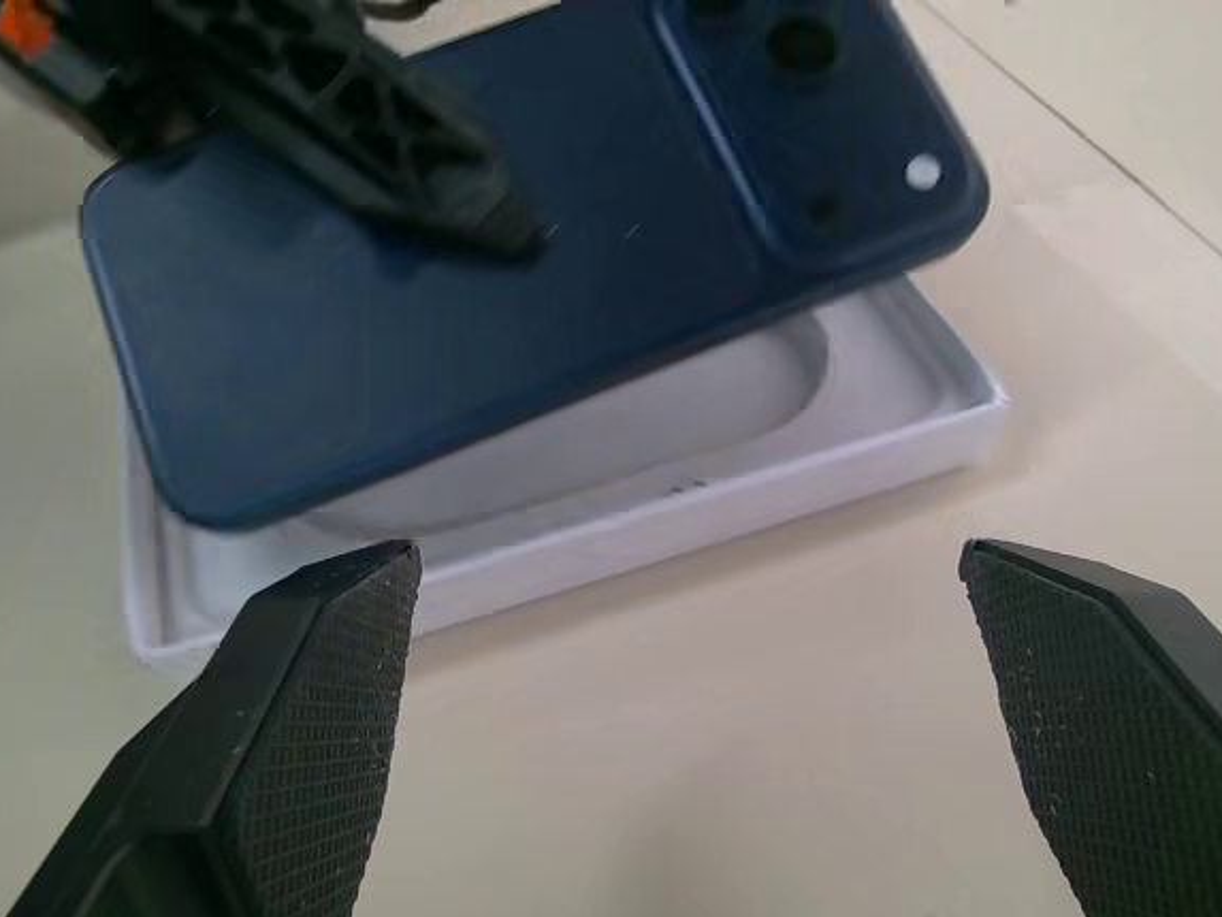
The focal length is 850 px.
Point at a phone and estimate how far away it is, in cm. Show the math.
Position in the image: (730, 161)
Opposite edges: (121, 370), (925, 73)
Size in pixels = √((925 − 121)² + (370 − 73)²) = 857 px
Physical size ≈ 15.7 cm
Distance = focal length × physical size / size in pixels = 850 × 15.7 / 857 = 15.6 cm
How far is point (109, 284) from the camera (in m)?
0.15
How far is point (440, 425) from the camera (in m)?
0.14
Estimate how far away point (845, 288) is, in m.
0.15
